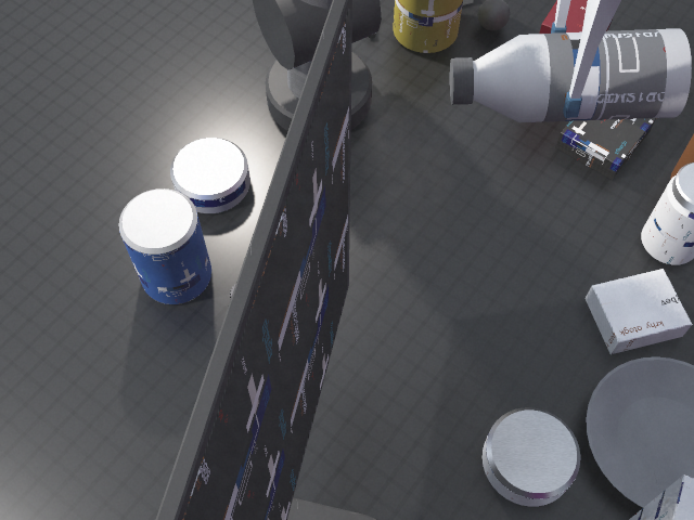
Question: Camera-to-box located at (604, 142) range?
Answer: The depth of the box located at (604, 142) is 0.951 m.

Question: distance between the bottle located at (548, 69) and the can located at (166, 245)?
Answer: Measured point to point, the bottle located at (548, 69) and the can located at (166, 245) are 0.404 m apart.

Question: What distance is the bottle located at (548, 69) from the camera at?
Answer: Along the camera's viewing axis, the bottle located at (548, 69) is 0.527 m out.

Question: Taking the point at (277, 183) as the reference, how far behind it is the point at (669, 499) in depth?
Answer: The offset in depth of the point at (669, 499) relative to the point at (277, 183) is 0.252 m.

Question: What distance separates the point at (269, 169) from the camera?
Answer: The z-distance from the camera to the point at (269, 169) is 0.965 m.

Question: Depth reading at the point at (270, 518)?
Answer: The point at (270, 518) lies at roughly 0.558 m from the camera.

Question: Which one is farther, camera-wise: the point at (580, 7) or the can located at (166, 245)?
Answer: Of the point at (580, 7) and the can located at (166, 245), the one sitting further away is the point at (580, 7).

